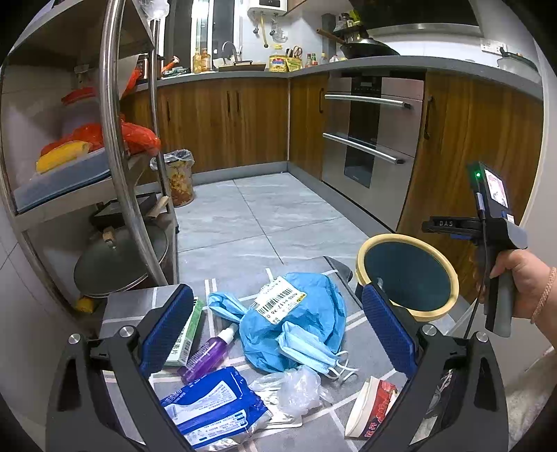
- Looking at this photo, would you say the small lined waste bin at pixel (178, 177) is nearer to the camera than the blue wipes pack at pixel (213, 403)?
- no
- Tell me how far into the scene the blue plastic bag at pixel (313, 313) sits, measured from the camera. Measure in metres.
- 0.300 metres
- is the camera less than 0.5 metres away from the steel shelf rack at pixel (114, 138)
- yes
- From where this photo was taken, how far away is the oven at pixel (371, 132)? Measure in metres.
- 0.763 metres
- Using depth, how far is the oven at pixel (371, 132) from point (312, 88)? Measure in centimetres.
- 55.0 centimetres
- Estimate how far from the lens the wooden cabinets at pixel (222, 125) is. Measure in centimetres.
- 130.4 centimetres
